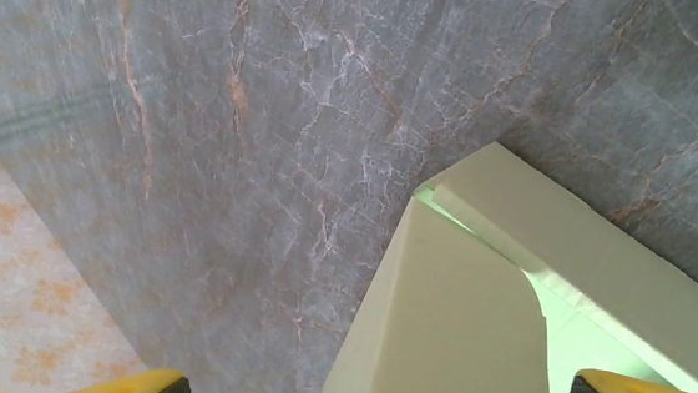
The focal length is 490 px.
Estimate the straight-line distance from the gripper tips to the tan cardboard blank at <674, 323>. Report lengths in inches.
From the end effector fingertips to the tan cardboard blank at <674, 323> it is 3.4 in.
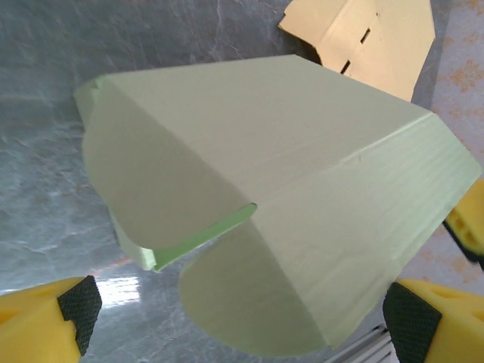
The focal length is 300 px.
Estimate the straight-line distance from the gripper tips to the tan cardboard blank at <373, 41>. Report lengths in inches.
From the end effector fingertips to the tan cardboard blank at <373, 41> it is 12.3 in.
